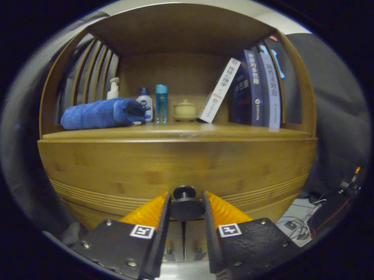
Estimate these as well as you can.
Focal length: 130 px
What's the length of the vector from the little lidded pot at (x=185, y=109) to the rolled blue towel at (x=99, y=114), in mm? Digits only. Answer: 262
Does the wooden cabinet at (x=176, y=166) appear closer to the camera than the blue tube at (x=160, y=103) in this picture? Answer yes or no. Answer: yes
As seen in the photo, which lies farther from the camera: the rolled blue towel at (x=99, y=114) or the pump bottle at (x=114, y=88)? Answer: pump bottle
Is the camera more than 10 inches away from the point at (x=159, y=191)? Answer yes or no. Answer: no
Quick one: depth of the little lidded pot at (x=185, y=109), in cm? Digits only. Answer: 39.0
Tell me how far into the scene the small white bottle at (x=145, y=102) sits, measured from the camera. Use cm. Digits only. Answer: 39.5
